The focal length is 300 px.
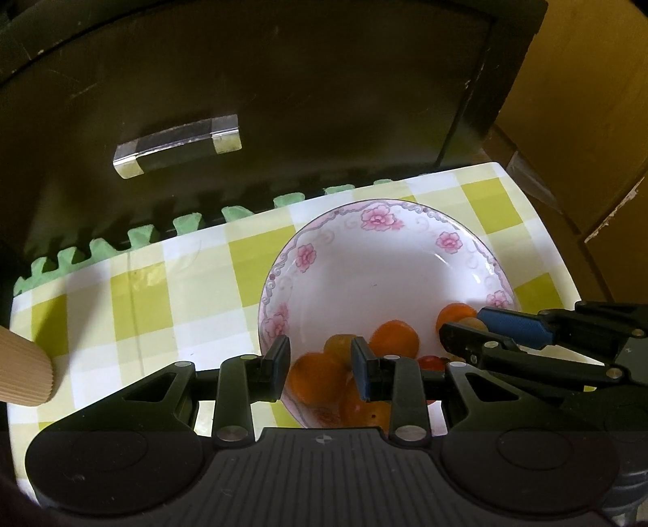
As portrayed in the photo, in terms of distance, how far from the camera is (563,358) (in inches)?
8.23

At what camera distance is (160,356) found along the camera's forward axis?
19.5 cm

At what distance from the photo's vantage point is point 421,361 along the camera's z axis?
0.179 metres

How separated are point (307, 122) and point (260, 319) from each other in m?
0.140

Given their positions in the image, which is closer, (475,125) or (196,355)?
(196,355)

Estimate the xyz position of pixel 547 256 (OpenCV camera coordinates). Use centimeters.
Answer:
(22.9, -1.8, 24.6)

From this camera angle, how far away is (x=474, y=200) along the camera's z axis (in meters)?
0.264

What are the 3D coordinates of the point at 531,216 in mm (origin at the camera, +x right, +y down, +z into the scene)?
(221, -61, 262)

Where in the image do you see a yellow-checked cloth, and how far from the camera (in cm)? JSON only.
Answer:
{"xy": [134, 307], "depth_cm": 20.7}

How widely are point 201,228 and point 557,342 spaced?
269mm

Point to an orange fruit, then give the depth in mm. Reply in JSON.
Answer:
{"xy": [318, 377], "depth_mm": 163}

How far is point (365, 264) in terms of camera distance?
0.739ft

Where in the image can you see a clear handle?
[177,146]

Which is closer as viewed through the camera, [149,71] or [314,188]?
[149,71]

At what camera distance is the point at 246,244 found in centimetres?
23.6

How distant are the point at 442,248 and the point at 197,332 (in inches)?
7.71

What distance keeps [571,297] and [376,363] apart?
0.259m

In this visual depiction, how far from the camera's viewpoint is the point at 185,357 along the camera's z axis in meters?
0.197

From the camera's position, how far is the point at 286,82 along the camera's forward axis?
0.541ft

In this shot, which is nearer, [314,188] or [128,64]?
[128,64]

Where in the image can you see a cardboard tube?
(20, 369)
